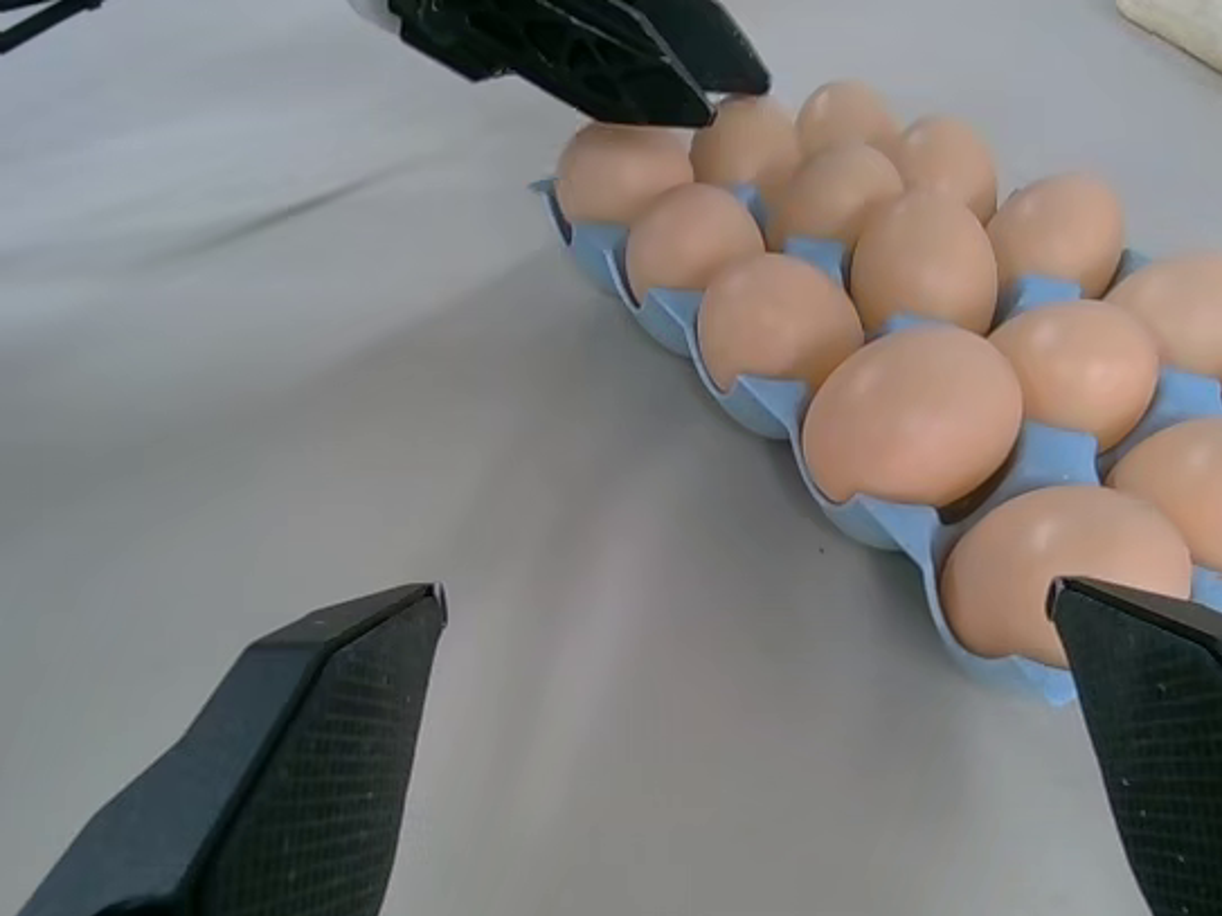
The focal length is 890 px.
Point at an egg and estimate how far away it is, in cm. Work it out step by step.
Location: (1083, 530)
Endpoints: (954, 631), (1159, 513)
Span in pixels = √((1159 - 954)² + (631 - 513)²) = 237 px
Physical span ≈ 4.8 cm
Distance from the camera = focal length · physical span / span in pixels = 890 · 4.8 / 237 = 18.0 cm
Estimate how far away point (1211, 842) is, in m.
0.073
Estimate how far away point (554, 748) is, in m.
0.182
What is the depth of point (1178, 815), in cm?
7.8
